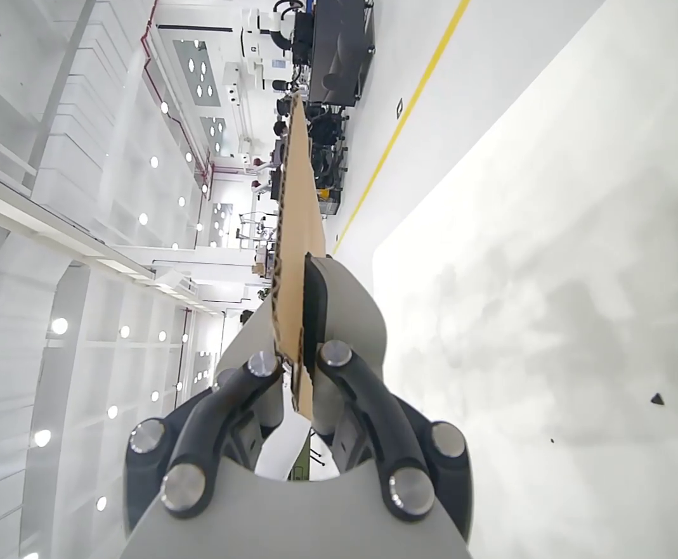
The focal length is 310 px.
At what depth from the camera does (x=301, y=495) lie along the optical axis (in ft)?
0.184

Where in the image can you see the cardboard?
(294, 243)

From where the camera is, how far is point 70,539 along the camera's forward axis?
3312mm

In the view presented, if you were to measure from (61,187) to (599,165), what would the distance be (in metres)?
5.072

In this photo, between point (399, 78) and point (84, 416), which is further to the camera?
point (84, 416)

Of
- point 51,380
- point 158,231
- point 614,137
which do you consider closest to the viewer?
point 614,137

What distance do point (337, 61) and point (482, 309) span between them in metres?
2.886

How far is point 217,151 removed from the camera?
6.624m

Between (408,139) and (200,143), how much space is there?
6131mm

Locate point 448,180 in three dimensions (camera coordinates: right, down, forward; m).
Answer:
(0.160, -0.144, 0.444)

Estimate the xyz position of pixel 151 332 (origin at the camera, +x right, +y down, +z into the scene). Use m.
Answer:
(-3.524, 1.007, 5.435)

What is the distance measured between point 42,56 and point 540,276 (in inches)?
226.55

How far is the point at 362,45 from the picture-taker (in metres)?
2.529

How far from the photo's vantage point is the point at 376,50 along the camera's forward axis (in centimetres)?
256.9

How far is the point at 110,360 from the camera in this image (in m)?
4.348

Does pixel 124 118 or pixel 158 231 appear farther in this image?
pixel 158 231

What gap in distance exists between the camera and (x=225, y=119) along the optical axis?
6154 mm

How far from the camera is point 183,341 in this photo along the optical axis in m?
6.319
